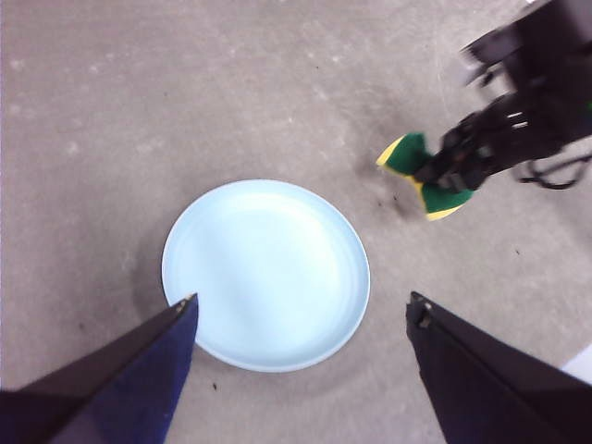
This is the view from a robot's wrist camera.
(1) Suppose a half-photo thumbnail must exclude the sponge. Which half, right or left, should it show? Format: JSON
Solution: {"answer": "left"}
(2) Should a hand pushing the sponge toward the gripper rest on its right side, camera's view? Format: JSON
Solution: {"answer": "yes"}
